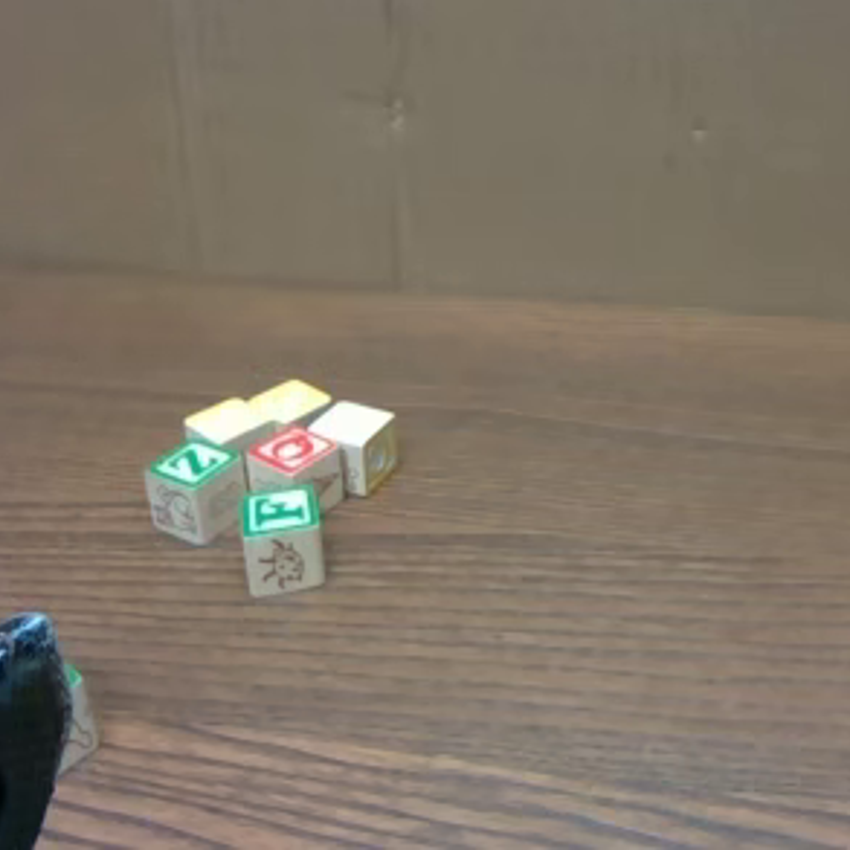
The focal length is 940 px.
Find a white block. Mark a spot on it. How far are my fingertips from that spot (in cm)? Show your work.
Where the fingertips would meet: pixel (512, 670), depth ≈ 9.5 cm
White block: pixel (195, 477), depth ≈ 39.7 cm
Forward = object depth - fingertip depth = 39.7 - 9.5 = 30.2 cm
Right of the fingertips ≈ -13.4 cm
Down from the fingertips ≈ 3.0 cm
Total distance = √(forward² + right² + down²) = √(30.2² + (-13.4)² + 3.0²) = 33.2 cm
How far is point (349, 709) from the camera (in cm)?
32.5
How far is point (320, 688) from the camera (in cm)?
33.3
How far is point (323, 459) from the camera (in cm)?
41.8
